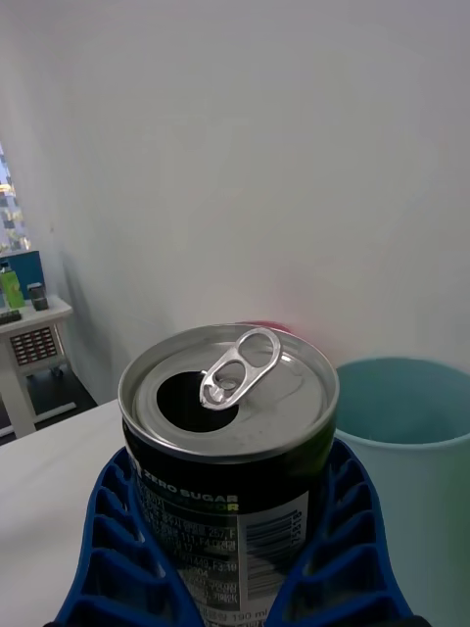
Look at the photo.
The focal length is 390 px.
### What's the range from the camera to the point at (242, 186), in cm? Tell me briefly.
The z-distance from the camera to the point at (242, 186) is 62.2 cm.

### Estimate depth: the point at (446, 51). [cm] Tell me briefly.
Relative to the camera, the point at (446, 51) sits at a depth of 33.6 cm.

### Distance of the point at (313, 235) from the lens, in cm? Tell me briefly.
From the viewpoint of this photo, the point at (313, 235) is 52.2 cm away.

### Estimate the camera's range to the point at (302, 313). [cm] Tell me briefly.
In this image, the depth of the point at (302, 313) is roughly 58.7 cm.

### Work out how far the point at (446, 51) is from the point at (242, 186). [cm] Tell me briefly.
The distance from the point at (446, 51) to the point at (242, 186) is 33.4 cm.

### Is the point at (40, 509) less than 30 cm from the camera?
No

